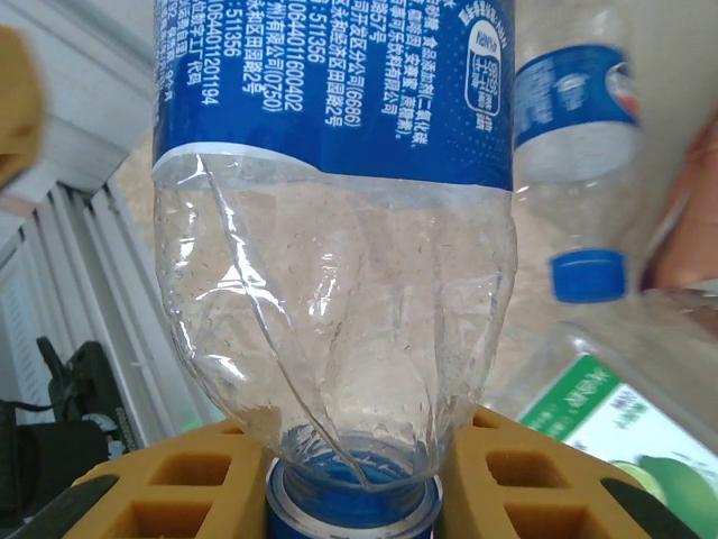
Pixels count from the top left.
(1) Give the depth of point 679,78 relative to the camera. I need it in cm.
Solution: 22.8 cm
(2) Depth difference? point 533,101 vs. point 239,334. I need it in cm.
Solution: 14.5 cm
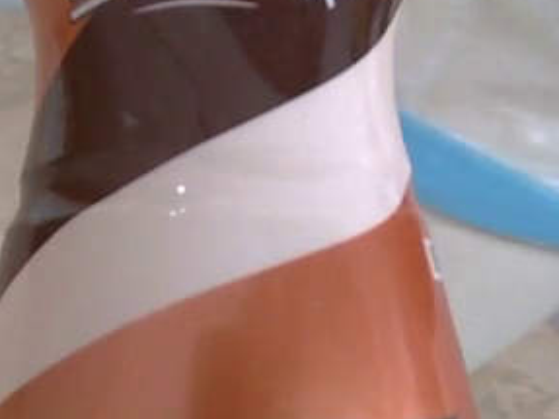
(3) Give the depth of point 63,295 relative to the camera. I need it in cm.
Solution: 6.1 cm
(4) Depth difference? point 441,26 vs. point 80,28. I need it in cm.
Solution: 17.8 cm
